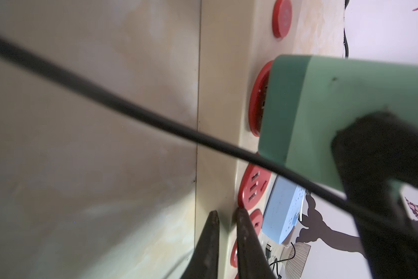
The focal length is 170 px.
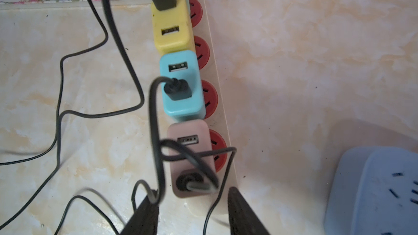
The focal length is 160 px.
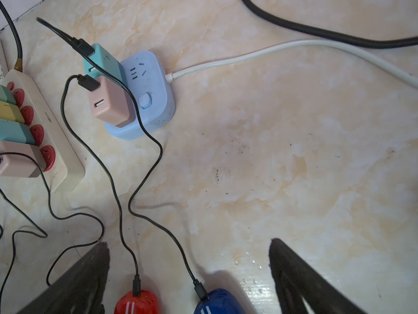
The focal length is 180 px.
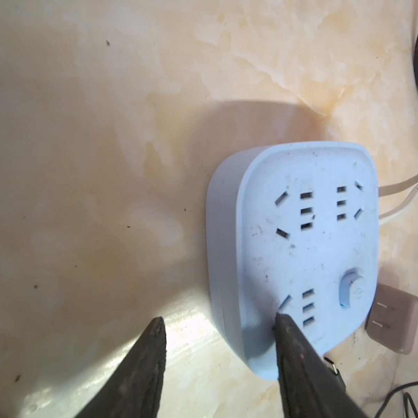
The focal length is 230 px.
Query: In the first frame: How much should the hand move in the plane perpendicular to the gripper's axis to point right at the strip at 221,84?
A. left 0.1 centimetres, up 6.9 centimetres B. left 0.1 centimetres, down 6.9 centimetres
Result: A. left 0.1 centimetres, up 6.9 centimetres
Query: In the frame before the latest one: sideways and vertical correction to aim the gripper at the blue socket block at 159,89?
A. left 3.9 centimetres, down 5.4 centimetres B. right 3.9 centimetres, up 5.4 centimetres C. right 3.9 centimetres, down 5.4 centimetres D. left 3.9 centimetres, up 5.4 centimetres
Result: D. left 3.9 centimetres, up 5.4 centimetres
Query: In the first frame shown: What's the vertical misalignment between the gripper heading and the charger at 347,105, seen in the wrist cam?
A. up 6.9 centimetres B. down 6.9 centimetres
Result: A. up 6.9 centimetres
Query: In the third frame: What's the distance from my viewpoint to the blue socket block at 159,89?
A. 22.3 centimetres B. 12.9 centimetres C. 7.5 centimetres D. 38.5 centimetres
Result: A. 22.3 centimetres
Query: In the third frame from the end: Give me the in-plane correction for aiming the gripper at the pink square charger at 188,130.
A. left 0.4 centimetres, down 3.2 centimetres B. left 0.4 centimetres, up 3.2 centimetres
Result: B. left 0.4 centimetres, up 3.2 centimetres
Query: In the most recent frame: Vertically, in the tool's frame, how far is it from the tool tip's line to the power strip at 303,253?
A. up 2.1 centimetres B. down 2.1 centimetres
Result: A. up 2.1 centimetres
